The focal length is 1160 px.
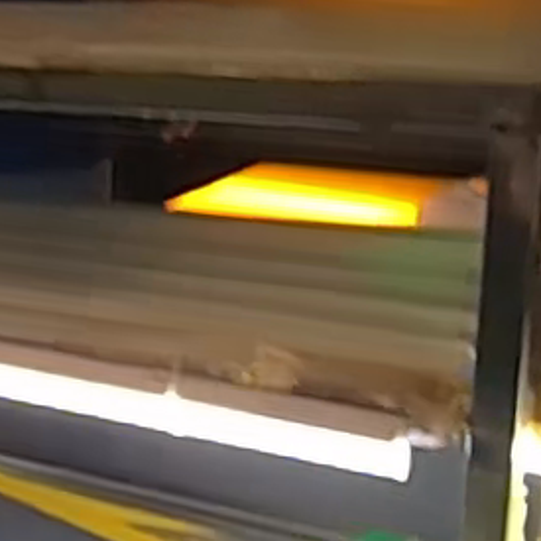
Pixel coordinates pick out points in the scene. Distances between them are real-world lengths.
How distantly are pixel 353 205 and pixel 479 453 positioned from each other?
1.399 m

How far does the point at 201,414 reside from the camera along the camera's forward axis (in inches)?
31.15

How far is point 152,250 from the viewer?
110.4cm

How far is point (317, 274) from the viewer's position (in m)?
1.056

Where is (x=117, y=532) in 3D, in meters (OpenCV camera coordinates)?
(-0.155, 0.265, 1.153)

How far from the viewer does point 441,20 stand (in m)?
1.936

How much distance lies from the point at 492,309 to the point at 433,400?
2.87 inches

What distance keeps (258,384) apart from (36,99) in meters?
0.246

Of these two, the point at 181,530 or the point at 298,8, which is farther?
the point at 298,8

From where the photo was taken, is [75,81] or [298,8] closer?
[75,81]

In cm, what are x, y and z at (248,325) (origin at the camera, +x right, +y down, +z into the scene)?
(-1.9, 4.9, 102.9)

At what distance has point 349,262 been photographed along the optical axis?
3.453ft

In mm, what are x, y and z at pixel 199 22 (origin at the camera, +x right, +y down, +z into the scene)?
(-118, -398, 1937)

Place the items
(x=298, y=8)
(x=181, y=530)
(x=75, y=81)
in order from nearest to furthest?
(x=75, y=81), (x=181, y=530), (x=298, y=8)

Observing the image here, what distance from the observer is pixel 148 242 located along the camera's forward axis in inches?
43.71

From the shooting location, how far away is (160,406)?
0.809 m

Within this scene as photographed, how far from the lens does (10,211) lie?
44.60 inches

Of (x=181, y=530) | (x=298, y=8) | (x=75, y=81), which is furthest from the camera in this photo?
(x=298, y=8)

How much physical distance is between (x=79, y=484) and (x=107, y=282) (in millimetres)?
305

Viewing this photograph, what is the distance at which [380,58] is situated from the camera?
1.970 meters

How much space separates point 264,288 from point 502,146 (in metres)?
0.412

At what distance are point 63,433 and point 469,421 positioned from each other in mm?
776
